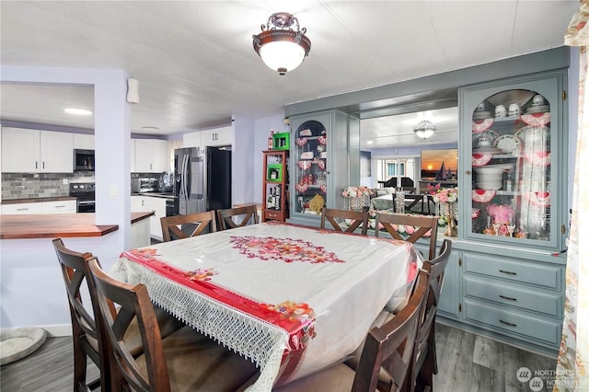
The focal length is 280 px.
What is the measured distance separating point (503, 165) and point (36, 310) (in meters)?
4.03

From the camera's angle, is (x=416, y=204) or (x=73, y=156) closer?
(x=416, y=204)

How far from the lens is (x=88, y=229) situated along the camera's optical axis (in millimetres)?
2197

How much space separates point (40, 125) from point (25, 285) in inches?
162

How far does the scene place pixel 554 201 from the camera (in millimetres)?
2037

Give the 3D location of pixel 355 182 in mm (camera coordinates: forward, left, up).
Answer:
(3586, -791, 172)

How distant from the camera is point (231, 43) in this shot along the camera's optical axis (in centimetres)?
192

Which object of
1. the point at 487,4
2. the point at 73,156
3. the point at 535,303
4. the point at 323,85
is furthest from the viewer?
the point at 73,156

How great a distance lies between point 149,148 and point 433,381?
629 centimetres

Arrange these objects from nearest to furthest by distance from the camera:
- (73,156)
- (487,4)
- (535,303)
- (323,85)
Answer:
(487,4) < (535,303) < (323,85) < (73,156)

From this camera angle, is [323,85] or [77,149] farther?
[77,149]

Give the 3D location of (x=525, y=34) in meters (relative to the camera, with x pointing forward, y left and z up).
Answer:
(1.82, -1.51, 1.06)

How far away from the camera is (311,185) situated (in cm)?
352

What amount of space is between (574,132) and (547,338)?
151cm

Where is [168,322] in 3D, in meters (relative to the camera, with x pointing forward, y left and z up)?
(1.43, 0.65, -0.65)

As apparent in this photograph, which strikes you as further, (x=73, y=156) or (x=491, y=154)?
(x=73, y=156)

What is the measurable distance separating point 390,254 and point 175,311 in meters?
1.15

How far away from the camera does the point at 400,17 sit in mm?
1615

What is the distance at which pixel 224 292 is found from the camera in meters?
1.05

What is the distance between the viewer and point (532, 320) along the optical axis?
2.08 m

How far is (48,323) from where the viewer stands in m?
2.27

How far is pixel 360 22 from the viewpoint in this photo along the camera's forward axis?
65.8 inches

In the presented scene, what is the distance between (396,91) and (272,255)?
2.12 meters
